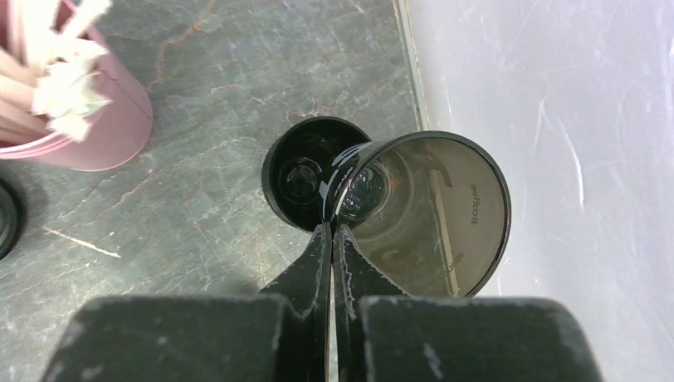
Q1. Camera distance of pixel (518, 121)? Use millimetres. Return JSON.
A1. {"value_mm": 346}

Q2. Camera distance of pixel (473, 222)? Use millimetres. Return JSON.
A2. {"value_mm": 183}

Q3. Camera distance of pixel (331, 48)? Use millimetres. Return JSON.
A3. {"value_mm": 407}

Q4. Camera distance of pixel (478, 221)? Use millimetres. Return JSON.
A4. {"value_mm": 182}

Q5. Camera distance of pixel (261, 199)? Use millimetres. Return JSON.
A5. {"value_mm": 383}

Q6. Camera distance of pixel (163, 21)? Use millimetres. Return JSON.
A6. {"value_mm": 354}

